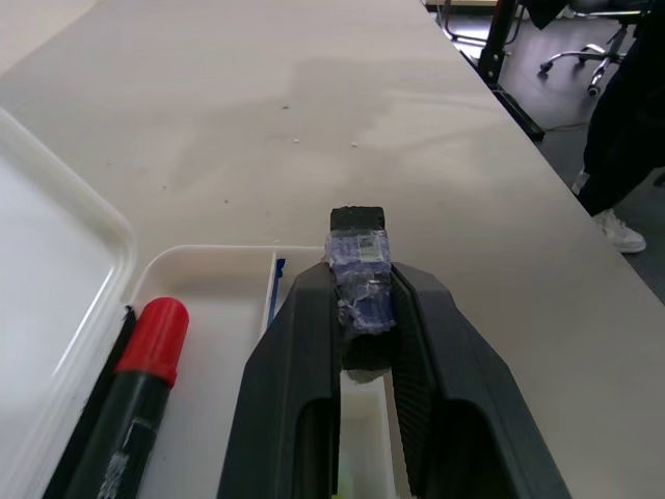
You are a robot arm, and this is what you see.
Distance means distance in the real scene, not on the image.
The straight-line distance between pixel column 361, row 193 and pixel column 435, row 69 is 0.18 metres.
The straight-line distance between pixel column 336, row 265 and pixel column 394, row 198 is 0.11 metres.
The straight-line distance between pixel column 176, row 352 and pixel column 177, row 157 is 0.13 metres.
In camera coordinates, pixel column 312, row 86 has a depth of 0.29 metres.
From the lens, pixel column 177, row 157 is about 0.22 metres away.
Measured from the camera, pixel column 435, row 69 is 0.32 metres away.
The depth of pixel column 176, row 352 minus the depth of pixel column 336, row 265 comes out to 0.04 metres.
